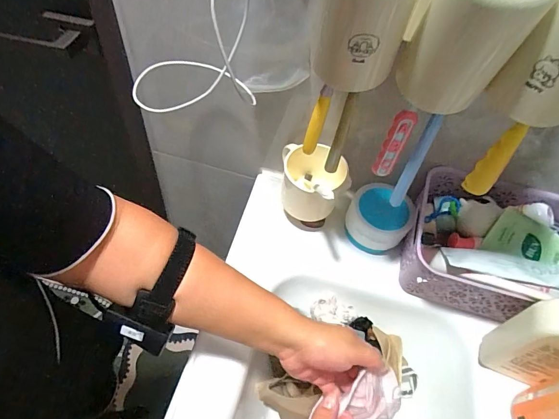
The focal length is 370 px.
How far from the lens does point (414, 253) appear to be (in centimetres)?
48.3

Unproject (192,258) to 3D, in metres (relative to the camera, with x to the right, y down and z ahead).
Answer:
(-0.083, 0.047, 0.343)

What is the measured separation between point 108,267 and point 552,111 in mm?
368

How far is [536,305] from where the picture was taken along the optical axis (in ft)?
1.337

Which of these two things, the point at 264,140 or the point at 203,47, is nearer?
the point at 203,47

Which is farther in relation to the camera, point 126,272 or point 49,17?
point 49,17

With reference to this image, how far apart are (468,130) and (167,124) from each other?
0.493m

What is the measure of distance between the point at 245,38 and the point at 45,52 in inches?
12.87

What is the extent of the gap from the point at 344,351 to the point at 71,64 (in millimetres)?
544

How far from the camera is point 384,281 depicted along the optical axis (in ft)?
1.788

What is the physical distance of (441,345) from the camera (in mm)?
544

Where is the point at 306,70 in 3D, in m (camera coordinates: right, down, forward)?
(0.032, -0.165, 0.441)

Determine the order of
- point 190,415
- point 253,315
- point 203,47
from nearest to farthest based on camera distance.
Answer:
point 253,315 → point 190,415 → point 203,47

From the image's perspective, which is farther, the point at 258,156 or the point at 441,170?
the point at 258,156

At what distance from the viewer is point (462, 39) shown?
258mm

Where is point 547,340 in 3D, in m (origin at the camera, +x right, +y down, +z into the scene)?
(0.271, 0.133, 0.387)

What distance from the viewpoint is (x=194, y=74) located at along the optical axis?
0.476 m

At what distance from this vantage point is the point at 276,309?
0.362 meters

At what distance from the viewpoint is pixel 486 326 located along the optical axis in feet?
1.676

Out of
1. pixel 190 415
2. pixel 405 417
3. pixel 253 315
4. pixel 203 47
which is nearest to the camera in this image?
pixel 253 315

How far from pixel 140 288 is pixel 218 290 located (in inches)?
2.75

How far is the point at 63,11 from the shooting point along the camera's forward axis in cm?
48.7

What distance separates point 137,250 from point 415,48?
27.9 centimetres
